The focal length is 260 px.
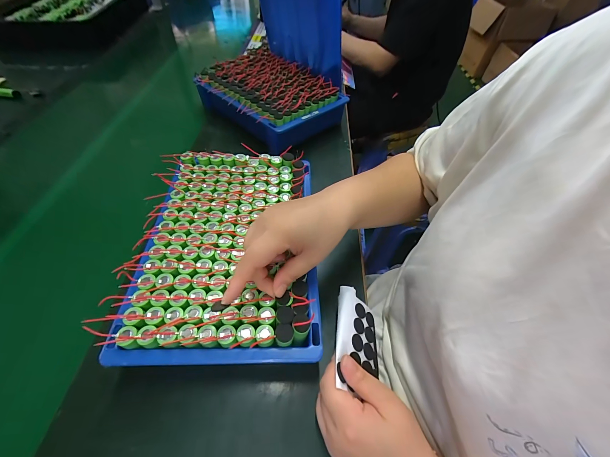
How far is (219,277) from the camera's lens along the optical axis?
0.940 feet

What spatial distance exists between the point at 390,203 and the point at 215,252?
0.22m

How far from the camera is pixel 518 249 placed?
0.20 m

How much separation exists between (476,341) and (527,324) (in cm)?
3.7

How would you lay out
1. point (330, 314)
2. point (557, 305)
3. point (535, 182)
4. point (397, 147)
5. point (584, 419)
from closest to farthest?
point (584, 419)
point (557, 305)
point (535, 182)
point (330, 314)
point (397, 147)

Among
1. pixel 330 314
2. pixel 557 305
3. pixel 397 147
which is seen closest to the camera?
pixel 557 305

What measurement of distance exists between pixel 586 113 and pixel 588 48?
49mm

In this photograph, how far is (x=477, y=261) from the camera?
216mm

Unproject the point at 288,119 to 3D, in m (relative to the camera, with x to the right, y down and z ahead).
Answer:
(-0.031, -0.206, 0.496)

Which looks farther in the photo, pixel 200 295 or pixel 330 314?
pixel 330 314

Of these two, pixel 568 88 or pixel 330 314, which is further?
pixel 330 314

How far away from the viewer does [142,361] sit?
0.24 m

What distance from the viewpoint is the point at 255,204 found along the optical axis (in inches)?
13.81

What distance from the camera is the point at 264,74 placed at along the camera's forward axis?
0.59 metres

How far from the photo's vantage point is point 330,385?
242 mm

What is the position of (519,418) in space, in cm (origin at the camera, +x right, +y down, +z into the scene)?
(14.0, 12.4, 17.2)

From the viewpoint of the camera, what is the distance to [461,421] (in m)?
0.22

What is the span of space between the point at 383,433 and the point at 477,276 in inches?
5.91

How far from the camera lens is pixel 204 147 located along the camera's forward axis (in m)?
0.62

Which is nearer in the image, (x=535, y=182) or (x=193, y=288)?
(x=535, y=182)

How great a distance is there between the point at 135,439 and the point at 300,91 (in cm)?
59.7

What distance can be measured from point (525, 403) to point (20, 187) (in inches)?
48.73

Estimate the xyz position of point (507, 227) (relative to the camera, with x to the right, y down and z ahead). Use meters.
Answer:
(0.159, -0.001, 0.206)
